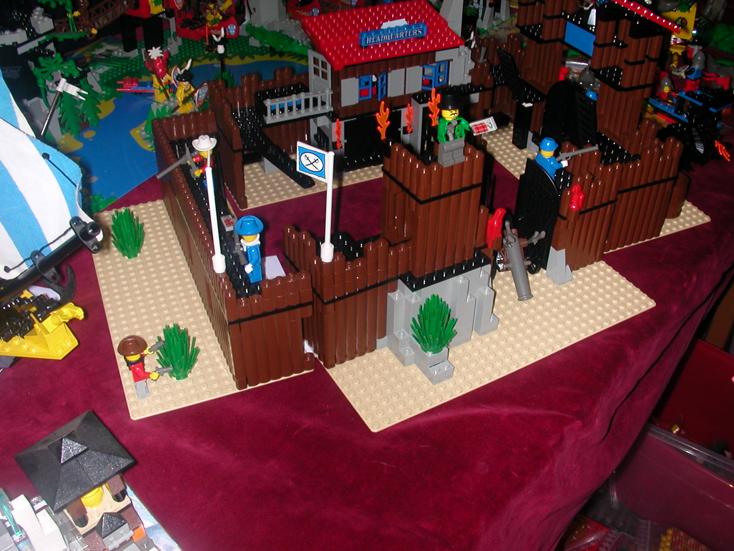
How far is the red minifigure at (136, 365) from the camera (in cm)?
50.5
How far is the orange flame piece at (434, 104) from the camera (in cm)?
51.4
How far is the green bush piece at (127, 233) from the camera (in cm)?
62.6
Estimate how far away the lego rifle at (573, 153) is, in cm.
60.6
